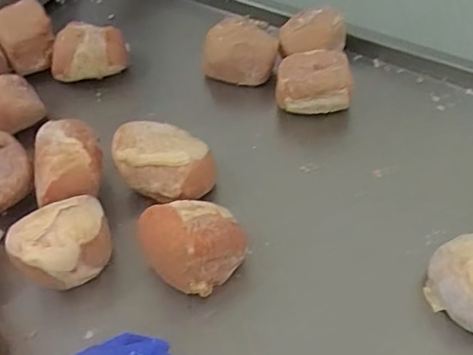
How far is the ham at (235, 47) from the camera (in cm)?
91.6
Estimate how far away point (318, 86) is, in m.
0.825
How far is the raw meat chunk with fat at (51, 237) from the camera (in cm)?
64.0
